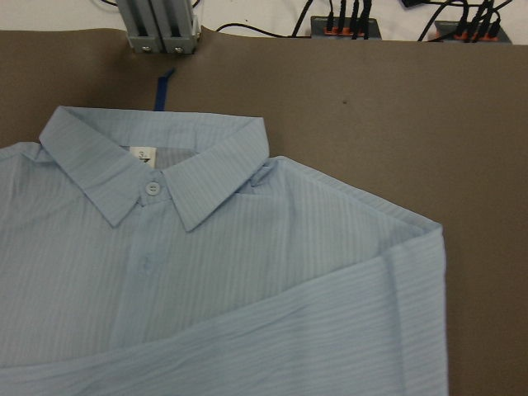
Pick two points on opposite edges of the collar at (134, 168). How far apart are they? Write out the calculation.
Physical size: about 18.1 cm
Edges: (59, 165), (252, 174)
Size in pixels = sqrt((252 - 59)^2 + (174 - 165)^2) = 193 px
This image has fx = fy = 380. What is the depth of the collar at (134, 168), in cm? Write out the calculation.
Distance = focal length * physical size / size in pixels = 380 * 18.1 / 193 = 35.6 cm
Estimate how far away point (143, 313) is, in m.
0.313
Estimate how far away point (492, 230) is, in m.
0.343
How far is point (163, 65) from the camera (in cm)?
39.5
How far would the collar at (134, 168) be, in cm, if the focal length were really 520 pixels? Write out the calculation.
Distance = focal length * physical size / size in pixels = 520 * 18.1 / 193 = 48.8 cm
